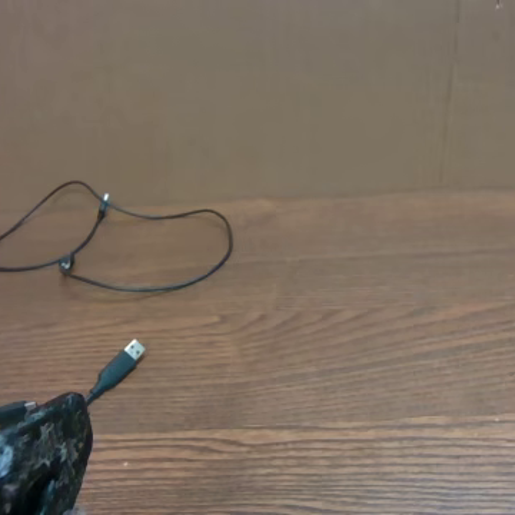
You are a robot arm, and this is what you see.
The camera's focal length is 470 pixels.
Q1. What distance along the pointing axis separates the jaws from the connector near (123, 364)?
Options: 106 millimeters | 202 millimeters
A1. 202 millimeters

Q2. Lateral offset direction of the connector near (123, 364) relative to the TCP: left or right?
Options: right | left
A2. left

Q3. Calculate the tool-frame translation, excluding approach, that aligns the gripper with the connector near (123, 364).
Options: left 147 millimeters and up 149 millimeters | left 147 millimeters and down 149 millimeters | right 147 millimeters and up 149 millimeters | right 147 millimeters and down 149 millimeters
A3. left 147 millimeters and down 149 millimeters

